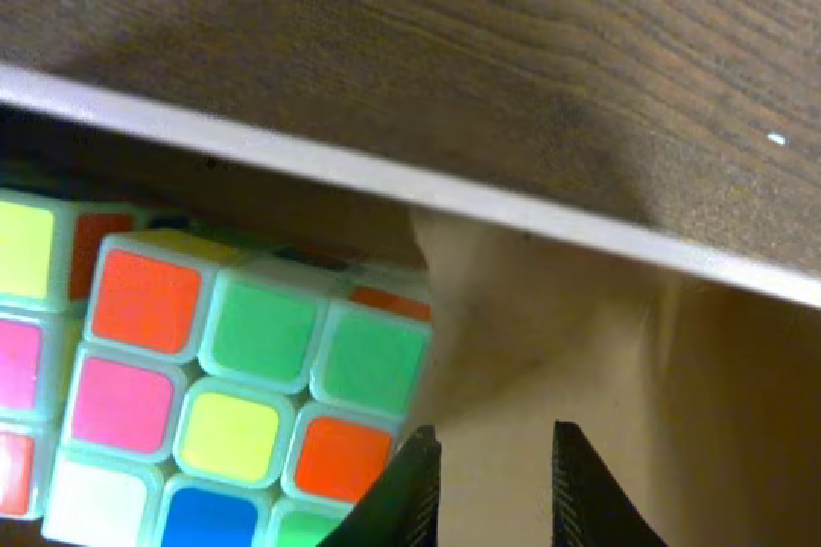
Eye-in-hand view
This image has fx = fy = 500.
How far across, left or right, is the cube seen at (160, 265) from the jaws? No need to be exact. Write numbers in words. Left: sixty-three millimetres.
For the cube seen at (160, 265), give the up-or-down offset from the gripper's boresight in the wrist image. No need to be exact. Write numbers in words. Up: thirty-two millimetres.
